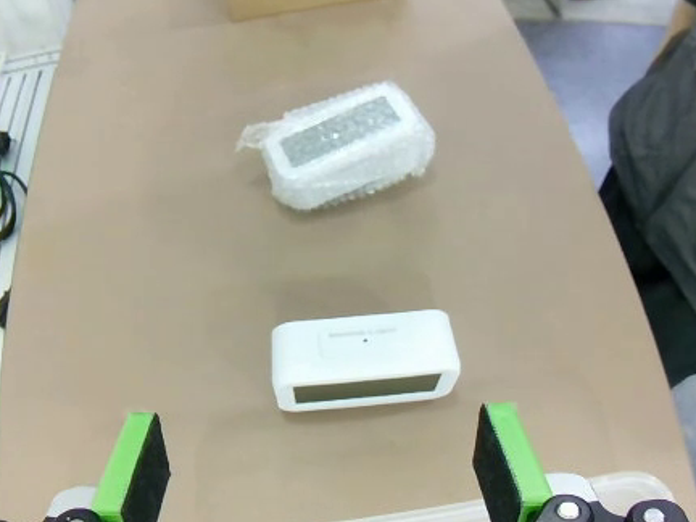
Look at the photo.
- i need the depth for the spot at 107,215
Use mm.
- Roughly 551 mm.
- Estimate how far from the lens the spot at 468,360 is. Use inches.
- Roughly 19.0 in.
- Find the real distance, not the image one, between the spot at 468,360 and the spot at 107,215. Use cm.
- Roughly 37.0 cm.
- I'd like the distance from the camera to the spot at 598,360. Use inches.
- Roughly 19.0 in.
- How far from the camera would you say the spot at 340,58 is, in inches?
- Roughly 26.2 in.
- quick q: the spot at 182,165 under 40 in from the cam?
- Yes.
